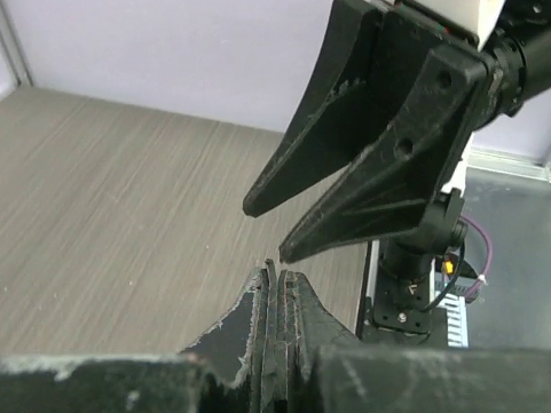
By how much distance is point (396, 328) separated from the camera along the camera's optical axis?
53.5 centimetres

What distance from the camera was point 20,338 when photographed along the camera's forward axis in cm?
51.6

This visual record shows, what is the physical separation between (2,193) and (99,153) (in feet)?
0.504

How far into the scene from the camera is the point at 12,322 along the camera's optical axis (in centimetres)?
53.0

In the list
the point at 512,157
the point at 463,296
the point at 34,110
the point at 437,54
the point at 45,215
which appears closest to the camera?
the point at 437,54

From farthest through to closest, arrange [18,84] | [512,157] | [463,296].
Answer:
1. [18,84]
2. [512,157]
3. [463,296]

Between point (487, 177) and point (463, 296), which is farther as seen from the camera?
point (487, 177)

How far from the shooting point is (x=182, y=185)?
0.707 metres

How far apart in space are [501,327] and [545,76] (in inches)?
15.70

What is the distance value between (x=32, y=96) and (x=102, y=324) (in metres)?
0.545

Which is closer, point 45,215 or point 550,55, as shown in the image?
point 550,55

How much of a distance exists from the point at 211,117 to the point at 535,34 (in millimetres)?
695

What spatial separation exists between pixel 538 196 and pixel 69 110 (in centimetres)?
83.4

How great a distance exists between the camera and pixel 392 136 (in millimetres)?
199

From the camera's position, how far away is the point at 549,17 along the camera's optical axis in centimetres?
22.2

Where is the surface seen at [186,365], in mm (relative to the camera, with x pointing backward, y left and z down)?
(-33, 7, 12)

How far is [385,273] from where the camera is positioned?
1.911ft

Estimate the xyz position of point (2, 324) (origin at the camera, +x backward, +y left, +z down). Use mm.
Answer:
(-527, 320, 139)

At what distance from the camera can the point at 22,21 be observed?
2.721 ft

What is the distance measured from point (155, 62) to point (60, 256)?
0.403m

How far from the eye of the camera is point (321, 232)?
218mm

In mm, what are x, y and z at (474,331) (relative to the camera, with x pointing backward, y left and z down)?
(-541, -247, 155)

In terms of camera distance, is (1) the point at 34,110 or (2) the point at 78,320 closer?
(2) the point at 78,320
